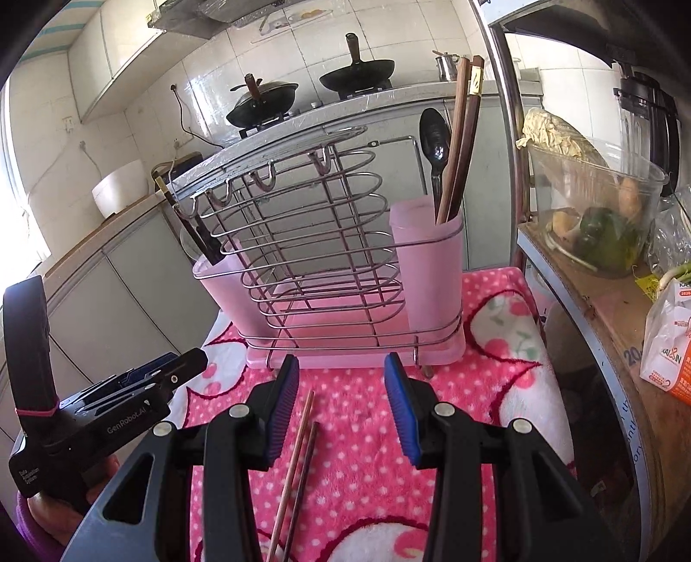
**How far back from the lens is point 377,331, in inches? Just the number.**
11.3

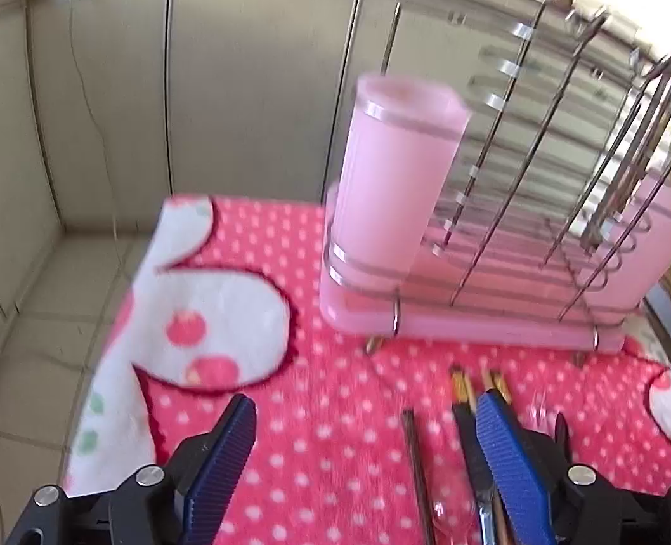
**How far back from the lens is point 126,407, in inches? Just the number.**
8.0

